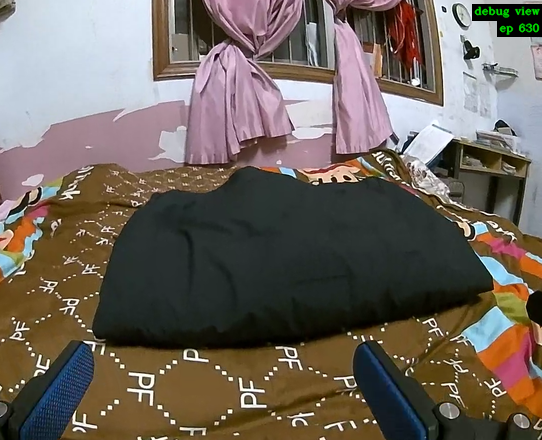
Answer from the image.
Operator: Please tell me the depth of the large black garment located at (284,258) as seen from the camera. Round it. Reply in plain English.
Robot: Judging by eye, the large black garment located at (284,258) is 31 cm from the camera.
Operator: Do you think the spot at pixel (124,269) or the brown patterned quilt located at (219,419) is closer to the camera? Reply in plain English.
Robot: Looking at the spot at pixel (124,269) and the brown patterned quilt located at (219,419), the camera sits closer to the brown patterned quilt located at (219,419).
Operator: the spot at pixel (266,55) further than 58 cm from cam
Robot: yes
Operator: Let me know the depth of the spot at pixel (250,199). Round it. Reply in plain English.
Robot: The distance from the camera to the spot at pixel (250,199) is 40 cm.
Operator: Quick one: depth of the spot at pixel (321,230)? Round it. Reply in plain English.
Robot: From the lens, the spot at pixel (321,230) is about 35 cm away.
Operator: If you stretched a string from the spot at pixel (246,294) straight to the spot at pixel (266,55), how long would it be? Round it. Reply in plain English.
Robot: The spot at pixel (246,294) and the spot at pixel (266,55) are 137 cm apart.
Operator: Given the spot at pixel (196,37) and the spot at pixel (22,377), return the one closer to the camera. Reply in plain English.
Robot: Of the spot at pixel (196,37) and the spot at pixel (22,377), nearest the camera position is the spot at pixel (22,377).
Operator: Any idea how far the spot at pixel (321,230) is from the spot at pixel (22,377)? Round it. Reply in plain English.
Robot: The actual distance between the spot at pixel (321,230) and the spot at pixel (22,377) is close to 36 cm.
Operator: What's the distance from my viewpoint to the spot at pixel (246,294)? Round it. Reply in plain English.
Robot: Along the camera's viewing axis, the spot at pixel (246,294) is 29 cm out.
